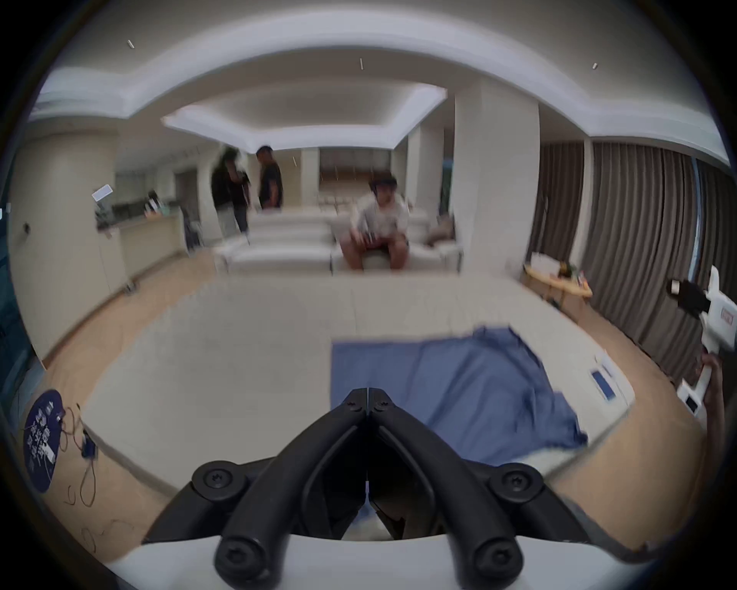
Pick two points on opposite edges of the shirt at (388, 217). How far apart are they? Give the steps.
Physical size ≈ 48.9 cm
Opposite edges: (355, 219), (408, 216)
Apparent size = √((408 − 355)² + (219 − 216)²) = 53 px
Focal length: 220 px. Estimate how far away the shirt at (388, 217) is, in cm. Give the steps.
Depth = focal length × physical size / apparent size = 220 × 48.9 / 53 = 203.0 cm
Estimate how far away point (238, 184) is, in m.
2.26
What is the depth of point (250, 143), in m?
4.39
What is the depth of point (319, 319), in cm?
78.9
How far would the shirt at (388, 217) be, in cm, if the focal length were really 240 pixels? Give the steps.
Depth = focal length × physical size / apparent size = 240 × 48.9 / 53 = 221.4 cm
